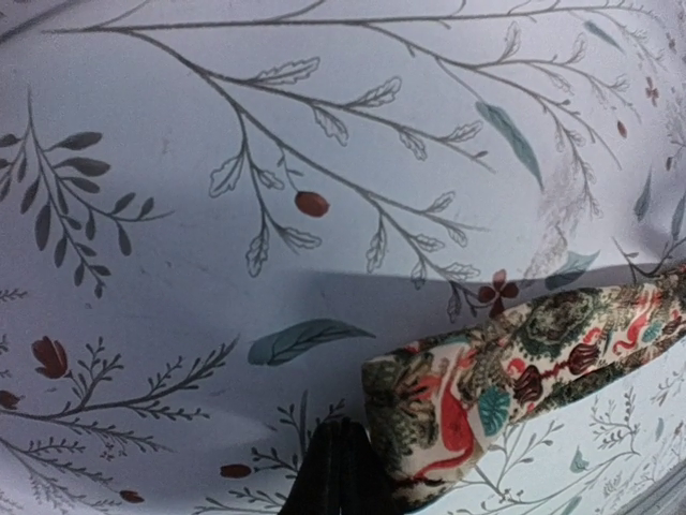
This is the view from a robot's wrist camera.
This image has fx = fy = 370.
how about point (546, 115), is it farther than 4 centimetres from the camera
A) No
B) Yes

B) Yes

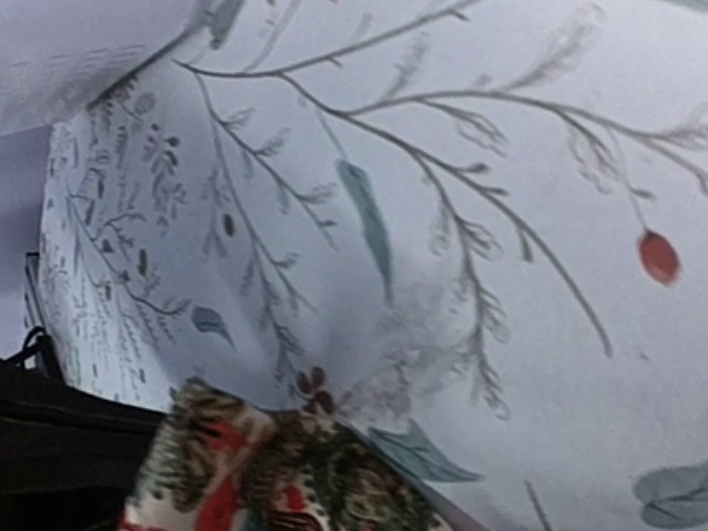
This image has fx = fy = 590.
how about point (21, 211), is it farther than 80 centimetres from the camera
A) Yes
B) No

B) No

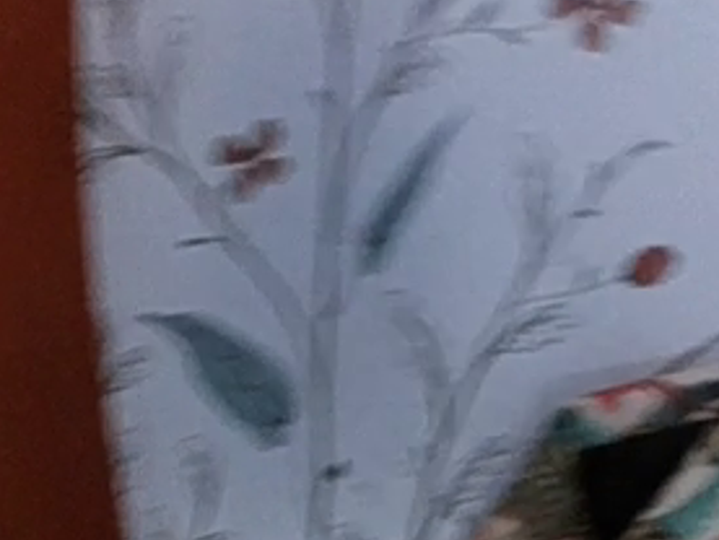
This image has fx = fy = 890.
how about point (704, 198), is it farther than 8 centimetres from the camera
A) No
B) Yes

B) Yes

